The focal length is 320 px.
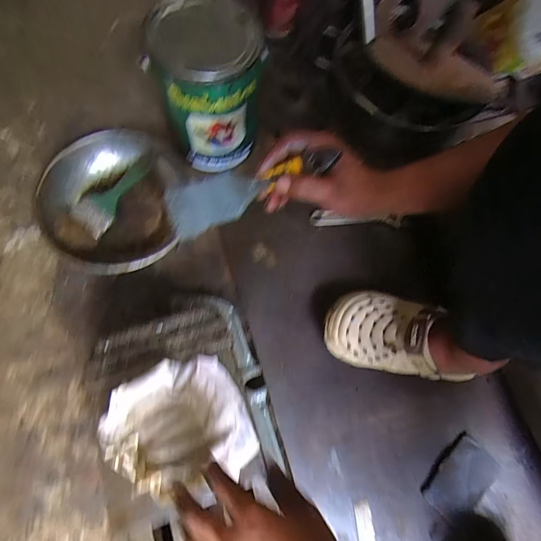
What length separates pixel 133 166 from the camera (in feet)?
1.90

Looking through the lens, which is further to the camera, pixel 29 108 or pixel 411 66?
pixel 29 108

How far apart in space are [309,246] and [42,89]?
0.76 m

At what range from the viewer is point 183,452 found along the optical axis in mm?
349

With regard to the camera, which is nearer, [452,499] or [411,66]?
[452,499]

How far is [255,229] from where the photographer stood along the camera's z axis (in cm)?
56.6

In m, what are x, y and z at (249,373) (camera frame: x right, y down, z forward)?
(-0.032, 0.155, 0.479)

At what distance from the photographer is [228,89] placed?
43.3 centimetres

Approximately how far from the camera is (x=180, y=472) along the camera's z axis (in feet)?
1.09

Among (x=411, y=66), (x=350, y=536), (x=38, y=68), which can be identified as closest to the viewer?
(x=350, y=536)

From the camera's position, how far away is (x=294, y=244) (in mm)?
581

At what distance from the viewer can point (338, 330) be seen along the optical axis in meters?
0.47

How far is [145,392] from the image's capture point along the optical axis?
350 millimetres

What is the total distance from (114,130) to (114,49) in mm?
538

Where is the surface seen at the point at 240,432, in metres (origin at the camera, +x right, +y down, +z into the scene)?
(-0.035, 0.187, 0.368)

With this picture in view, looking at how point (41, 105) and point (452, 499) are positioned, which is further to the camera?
point (41, 105)

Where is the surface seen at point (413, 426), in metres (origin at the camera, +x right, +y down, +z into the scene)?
(0.222, 0.242, 0.494)

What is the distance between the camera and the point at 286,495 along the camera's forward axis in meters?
0.28

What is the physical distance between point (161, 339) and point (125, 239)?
253 millimetres

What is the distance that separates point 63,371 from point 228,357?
288mm

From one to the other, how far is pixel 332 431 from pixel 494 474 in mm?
257

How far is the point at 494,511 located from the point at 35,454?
0.68m

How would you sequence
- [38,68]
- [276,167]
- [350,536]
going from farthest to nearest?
[38,68] > [350,536] > [276,167]
